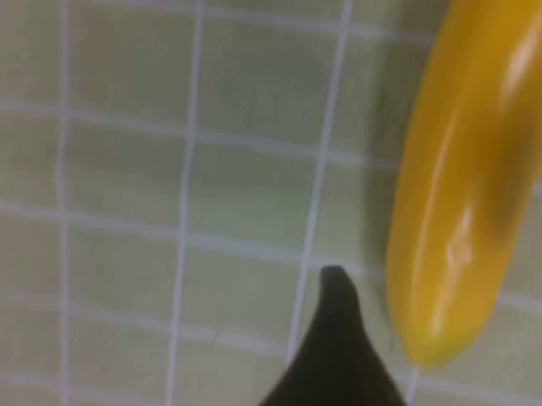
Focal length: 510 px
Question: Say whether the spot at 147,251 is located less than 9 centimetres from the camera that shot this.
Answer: no

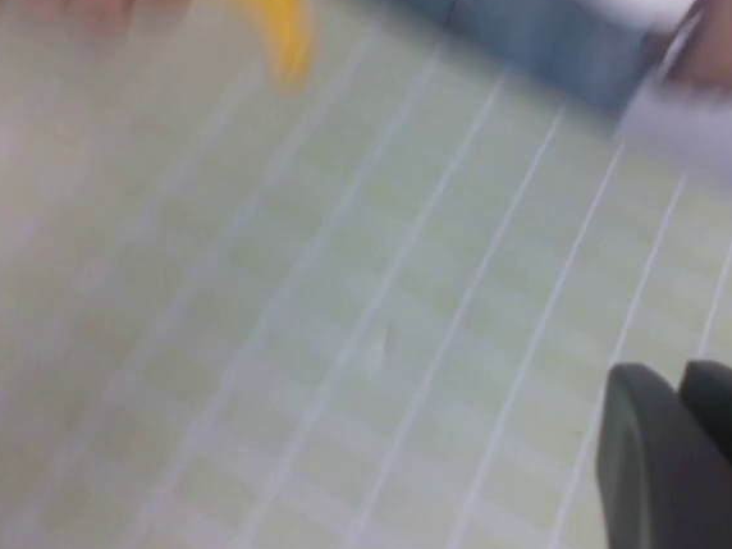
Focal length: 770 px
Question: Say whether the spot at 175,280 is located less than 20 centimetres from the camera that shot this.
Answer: no

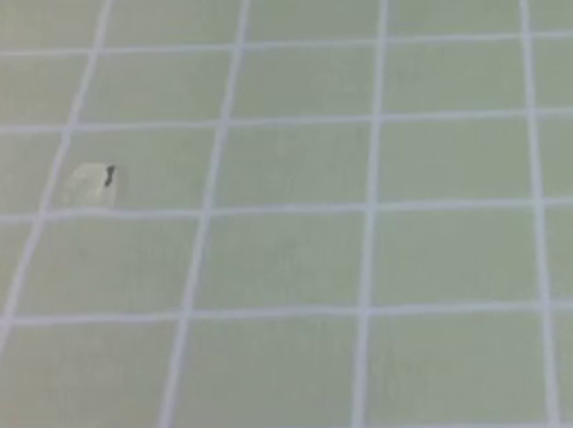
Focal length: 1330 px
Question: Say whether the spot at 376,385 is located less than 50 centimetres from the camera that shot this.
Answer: yes

